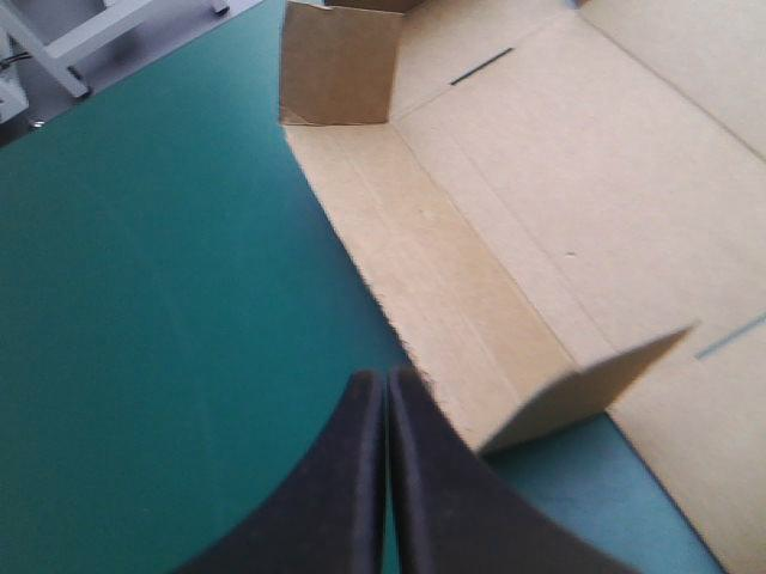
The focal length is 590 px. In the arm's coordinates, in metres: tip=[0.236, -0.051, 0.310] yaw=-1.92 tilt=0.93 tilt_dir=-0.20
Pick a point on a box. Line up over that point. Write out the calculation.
Box: pixel (564, 203)
Spot straight below the gripper: (481, 542)
Offset right in the image ≈ 0.082 m
Offset up in the image ≈ 0.210 m
Image right, in the arm's axes = (cos(yaw), sin(yaw)) = (cos(-1.92), sin(-1.92)) = (-0.342, -0.940)
Image up, in the arm's axes = (-sin(yaw), cos(yaw)) = (0.940, -0.342)
Move = offset right · image right + offset up · image up = 0.082 · (-0.342, -0.940) + 0.210 · (0.940, -0.342) = (0.169, -0.149) m
Goal = tip + move = (0.236, -0.051) + (0.169, -0.149) = (0.405, -0.200) m
Length of the move = √(0.169² + (-0.149)²) = 0.225 m
Lined up to begin with (within 0.02 m)? 0.225 ≥ 0.02, so no
